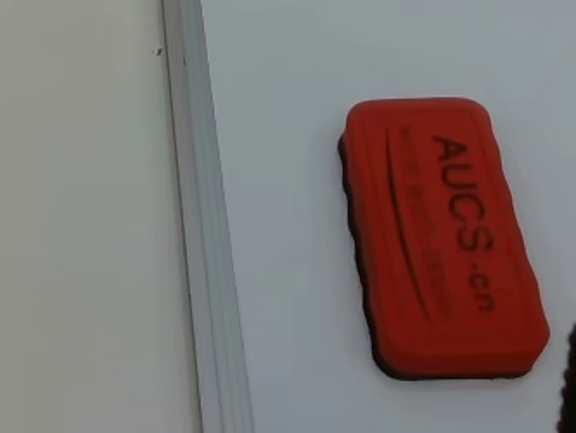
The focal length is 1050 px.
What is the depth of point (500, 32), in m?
0.459
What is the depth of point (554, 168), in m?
0.414
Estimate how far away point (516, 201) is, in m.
0.403
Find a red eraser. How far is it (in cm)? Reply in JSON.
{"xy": [452, 307], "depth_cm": 35.1}
